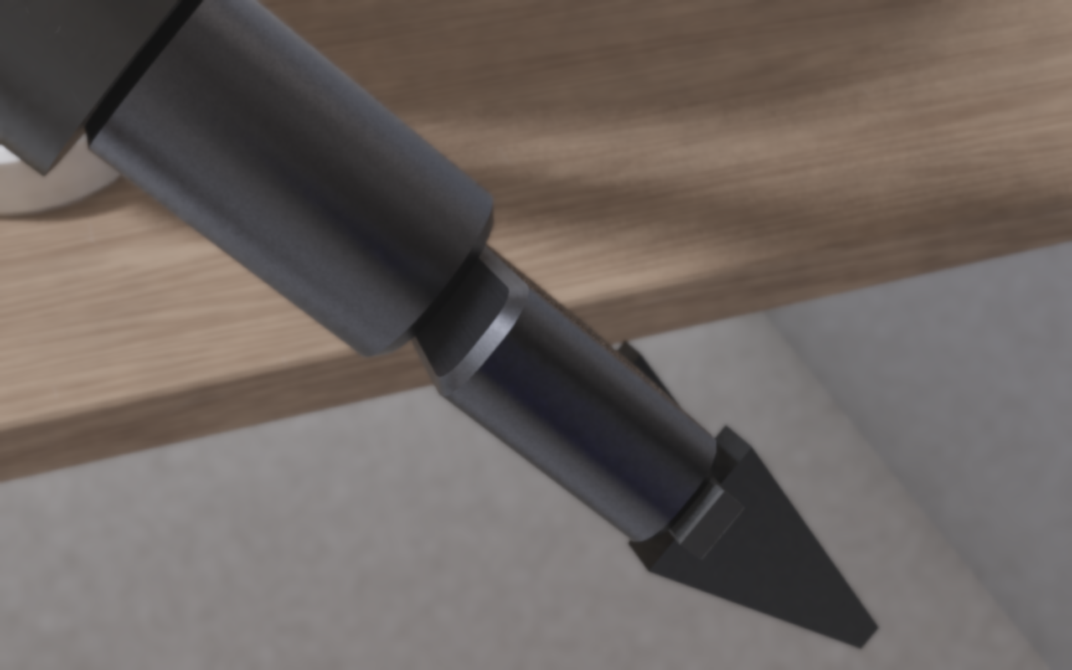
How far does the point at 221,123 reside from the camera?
24.9 centimetres

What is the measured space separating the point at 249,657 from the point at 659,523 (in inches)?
51.28

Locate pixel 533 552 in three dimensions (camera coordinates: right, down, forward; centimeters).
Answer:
(-0.2, 24.8, 158.2)

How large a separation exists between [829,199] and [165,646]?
3.476ft

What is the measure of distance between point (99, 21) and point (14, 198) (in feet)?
1.502

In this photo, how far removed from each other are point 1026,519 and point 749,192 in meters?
0.884

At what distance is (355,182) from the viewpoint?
25.7cm

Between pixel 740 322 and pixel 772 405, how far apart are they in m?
0.181

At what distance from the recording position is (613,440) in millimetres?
240

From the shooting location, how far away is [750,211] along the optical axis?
0.653 metres

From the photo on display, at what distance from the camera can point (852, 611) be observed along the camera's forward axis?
27.8 centimetres

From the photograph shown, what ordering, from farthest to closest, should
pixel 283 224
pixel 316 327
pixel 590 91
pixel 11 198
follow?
pixel 590 91, pixel 11 198, pixel 316 327, pixel 283 224

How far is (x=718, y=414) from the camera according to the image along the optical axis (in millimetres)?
1768

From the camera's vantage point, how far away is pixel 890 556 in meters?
1.563

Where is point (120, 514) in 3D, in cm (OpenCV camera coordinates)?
(-49.3, 21.3, 164.8)

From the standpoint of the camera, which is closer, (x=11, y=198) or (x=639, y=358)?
(x=639, y=358)

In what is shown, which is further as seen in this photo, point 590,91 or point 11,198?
point 590,91

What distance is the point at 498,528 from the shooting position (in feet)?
5.297

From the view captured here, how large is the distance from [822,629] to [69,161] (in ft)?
1.617

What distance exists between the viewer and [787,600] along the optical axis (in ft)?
0.890

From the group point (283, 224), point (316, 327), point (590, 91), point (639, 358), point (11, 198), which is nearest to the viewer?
point (283, 224)

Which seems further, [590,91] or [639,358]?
[590,91]

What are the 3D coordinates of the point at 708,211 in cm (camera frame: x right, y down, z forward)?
(8.1, -5.8, 65.4)
